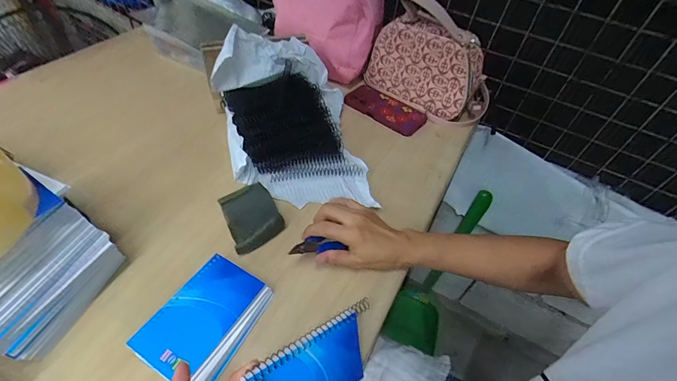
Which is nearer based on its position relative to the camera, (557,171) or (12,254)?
(12,254)

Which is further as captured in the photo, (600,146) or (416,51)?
(600,146)

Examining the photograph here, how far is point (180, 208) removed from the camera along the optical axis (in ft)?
1.644

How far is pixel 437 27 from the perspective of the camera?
2.123 ft

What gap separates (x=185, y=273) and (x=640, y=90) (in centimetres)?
88.4

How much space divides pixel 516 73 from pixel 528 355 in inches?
41.63

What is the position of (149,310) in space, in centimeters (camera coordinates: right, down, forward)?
(-22.5, 14.3, 40.7)

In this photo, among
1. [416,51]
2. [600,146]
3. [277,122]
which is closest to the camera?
[277,122]

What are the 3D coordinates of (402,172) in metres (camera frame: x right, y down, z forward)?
(0.115, -0.032, 0.613)

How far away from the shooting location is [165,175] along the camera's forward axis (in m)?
0.544

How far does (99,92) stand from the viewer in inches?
28.02

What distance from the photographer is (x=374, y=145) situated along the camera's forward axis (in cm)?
64.2

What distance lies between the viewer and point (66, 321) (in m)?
0.376

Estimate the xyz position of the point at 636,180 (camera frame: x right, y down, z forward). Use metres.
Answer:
(0.687, -0.023, 0.787)

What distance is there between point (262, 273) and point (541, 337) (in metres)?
1.188

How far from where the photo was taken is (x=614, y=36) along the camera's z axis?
25.96 inches

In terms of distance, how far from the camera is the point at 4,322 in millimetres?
314

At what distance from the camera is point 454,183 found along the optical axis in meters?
0.973

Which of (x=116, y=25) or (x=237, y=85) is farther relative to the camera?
(x=116, y=25)

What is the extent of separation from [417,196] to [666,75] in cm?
53.1

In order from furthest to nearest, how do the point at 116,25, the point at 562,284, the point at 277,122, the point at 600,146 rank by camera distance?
the point at 116,25 → the point at 600,146 → the point at 277,122 → the point at 562,284

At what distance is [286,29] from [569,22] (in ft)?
1.946

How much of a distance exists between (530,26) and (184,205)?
737 mm
